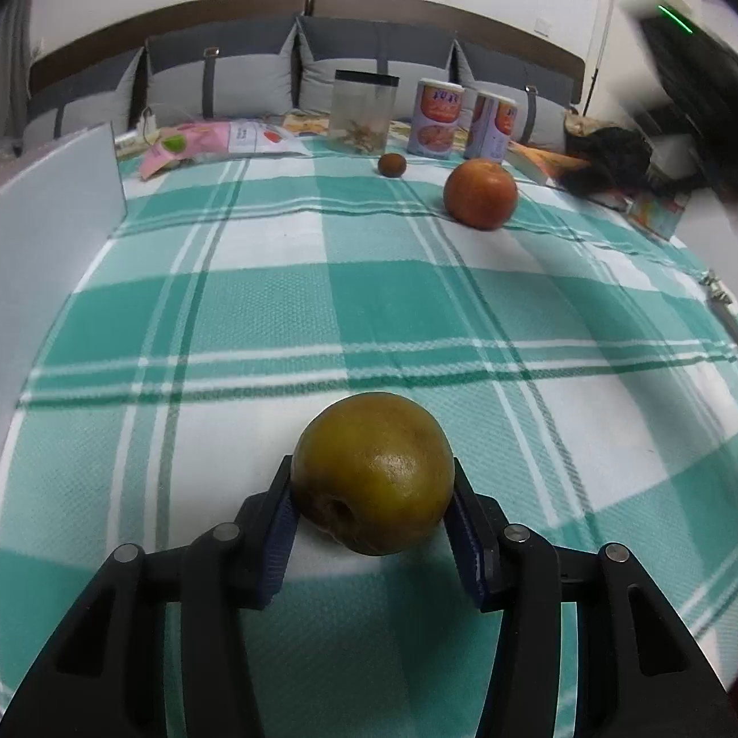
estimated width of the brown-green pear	1.8 in
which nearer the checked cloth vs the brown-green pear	the brown-green pear
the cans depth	15.0 in
